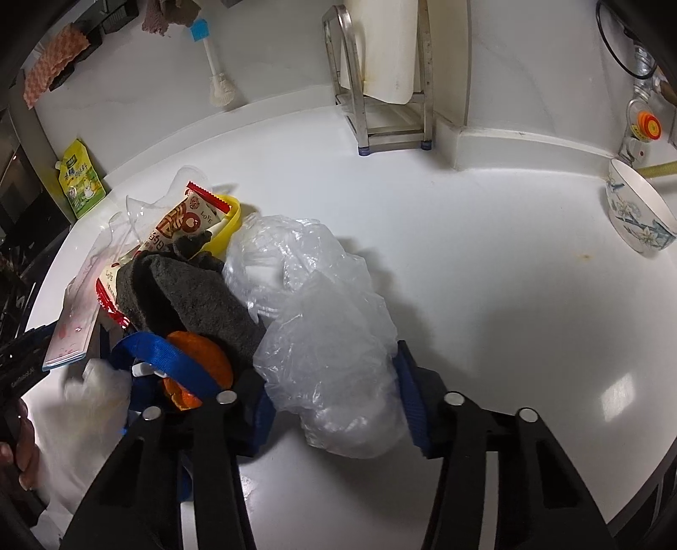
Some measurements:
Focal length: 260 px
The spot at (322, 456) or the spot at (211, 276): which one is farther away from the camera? The spot at (211, 276)
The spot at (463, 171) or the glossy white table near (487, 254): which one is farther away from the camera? The spot at (463, 171)
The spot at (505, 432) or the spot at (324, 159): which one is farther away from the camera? The spot at (324, 159)
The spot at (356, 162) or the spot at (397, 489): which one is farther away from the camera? The spot at (356, 162)
